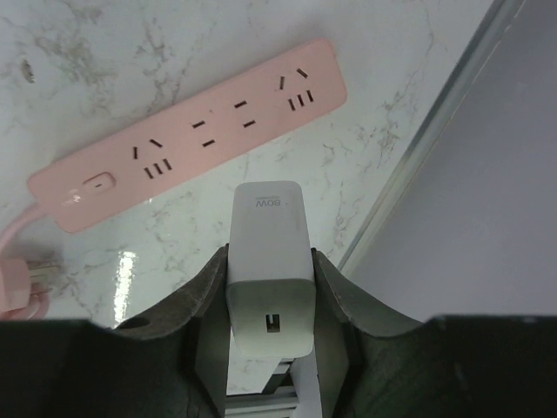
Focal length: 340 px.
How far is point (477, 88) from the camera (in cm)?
30.5
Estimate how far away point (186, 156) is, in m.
0.212
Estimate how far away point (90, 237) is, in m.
0.261
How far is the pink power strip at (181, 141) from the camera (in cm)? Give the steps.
Actual span ≈ 20.1 cm
Edge pixels: (43, 208), (338, 67)
Apparent span = √((338 - 43)² + (208 - 67)²) = 327 px
Depth = focal length × actual span / apparent span = 340 × 20.1 / 327 = 20.9 cm
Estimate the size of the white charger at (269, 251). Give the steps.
Actual span ≈ 7.3 cm
Edge pixels: (268, 182), (272, 356)
Apparent span = √((272 - 268)² + (356 - 182)²) = 174 px
